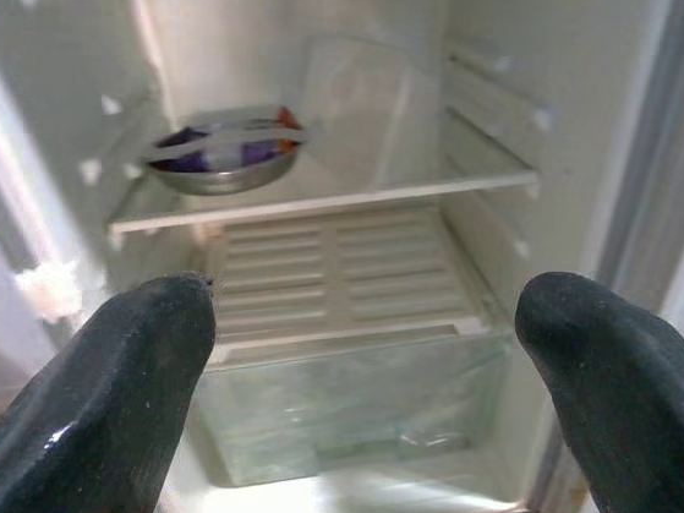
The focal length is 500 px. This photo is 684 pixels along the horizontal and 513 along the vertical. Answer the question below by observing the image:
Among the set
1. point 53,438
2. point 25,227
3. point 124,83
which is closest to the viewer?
point 53,438

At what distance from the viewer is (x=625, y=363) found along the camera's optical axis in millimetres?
72

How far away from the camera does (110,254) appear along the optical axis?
1.400ft

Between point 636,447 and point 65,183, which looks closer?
point 636,447

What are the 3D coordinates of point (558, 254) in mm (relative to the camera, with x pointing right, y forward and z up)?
(193, 445, 2)

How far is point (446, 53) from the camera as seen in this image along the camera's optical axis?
0.616m

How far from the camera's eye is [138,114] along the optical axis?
534 millimetres

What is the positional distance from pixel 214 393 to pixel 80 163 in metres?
0.289

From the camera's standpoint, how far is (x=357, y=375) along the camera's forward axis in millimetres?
572

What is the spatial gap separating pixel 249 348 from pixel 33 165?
276mm

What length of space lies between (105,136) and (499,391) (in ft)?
1.701

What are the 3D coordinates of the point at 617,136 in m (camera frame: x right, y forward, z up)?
(0.196, 0.357, 0.085)

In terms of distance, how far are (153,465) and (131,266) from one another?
16.83 inches

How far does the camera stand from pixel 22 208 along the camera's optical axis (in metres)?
0.324

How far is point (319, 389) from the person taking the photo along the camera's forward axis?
57.8 cm

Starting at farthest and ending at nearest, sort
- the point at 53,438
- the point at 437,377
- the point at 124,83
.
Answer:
the point at 437,377 > the point at 124,83 > the point at 53,438

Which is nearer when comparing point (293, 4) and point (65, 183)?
point (65, 183)

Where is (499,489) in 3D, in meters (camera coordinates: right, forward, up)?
(0.202, 0.629, -0.299)

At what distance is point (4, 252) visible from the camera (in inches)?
13.20

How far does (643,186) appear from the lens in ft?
1.134

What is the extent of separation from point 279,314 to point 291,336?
4.0 cm

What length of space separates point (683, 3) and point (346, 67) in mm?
387
